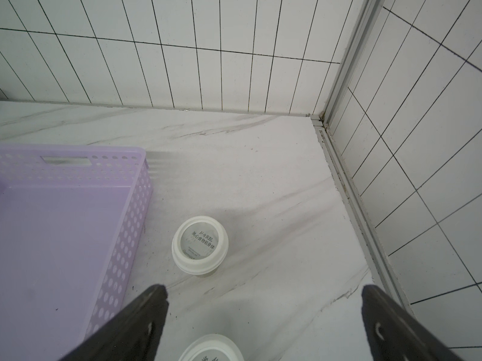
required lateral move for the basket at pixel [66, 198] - left
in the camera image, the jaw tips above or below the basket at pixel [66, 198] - below
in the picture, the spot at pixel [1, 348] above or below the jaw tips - below
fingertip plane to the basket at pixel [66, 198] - 0.23 meters
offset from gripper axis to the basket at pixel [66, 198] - left: 0.34 meters, down: 0.09 meters
